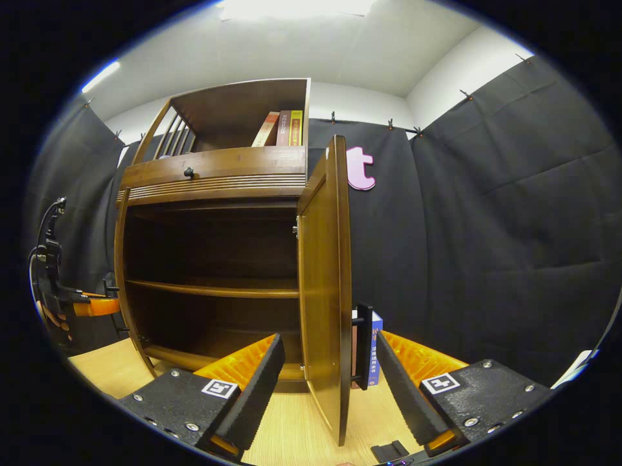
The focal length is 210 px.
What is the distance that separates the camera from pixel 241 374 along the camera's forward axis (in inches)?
3.32

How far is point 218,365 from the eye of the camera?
0.086 meters

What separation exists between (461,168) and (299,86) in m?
0.912

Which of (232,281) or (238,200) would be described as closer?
(238,200)

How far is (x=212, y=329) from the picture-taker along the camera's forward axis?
0.773 metres

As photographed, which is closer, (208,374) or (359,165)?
(208,374)

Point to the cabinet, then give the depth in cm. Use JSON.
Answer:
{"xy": [217, 175], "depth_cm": 44.3}

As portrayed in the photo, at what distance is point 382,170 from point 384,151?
0.167 meters

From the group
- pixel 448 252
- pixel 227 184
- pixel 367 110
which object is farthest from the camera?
pixel 367 110

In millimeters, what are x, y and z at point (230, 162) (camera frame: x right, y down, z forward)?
(-198, -196, 454)

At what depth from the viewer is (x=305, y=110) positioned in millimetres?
547

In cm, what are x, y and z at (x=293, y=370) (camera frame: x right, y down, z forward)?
(-5.4, 43.1, 45.7)

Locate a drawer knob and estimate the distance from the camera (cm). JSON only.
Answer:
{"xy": [189, 172], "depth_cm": 41.1}

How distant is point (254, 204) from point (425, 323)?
1.111m

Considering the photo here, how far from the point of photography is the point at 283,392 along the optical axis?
0.426 metres

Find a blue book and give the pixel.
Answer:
(374,360)

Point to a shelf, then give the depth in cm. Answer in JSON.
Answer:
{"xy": [217, 290], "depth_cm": 43.0}

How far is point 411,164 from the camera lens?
113.0cm

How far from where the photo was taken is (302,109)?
80.5cm

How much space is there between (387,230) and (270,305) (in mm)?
713

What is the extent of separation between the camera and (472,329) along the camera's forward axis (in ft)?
2.098
